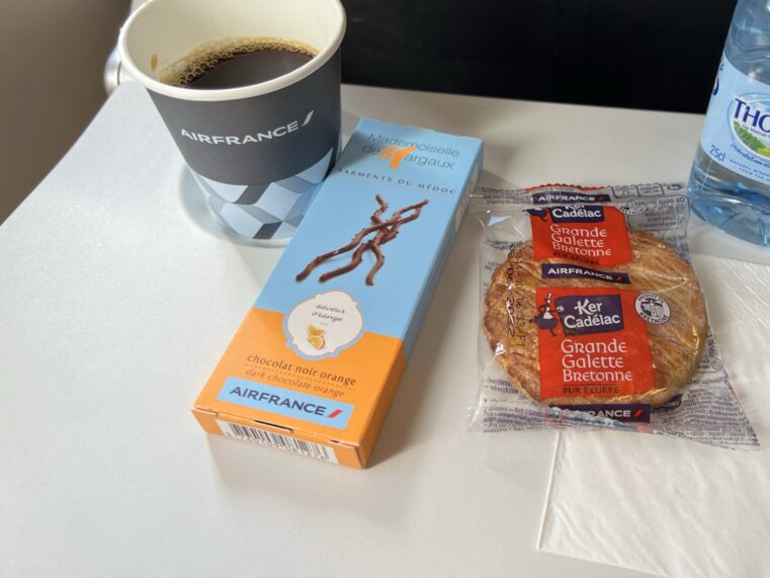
i wonder if the baked round biscuit is wider than 4 inches
a: No
b: Yes
a
I need the actual distance from the coffee cup rim at (233,90) to the baked round biscuit at (644,277), not the on-screen one.
a: 5.9 inches
b: 11.4 inches
a
depth from camera for the baked round biscuit
a: 13.6 inches
b: 25.6 inches
a
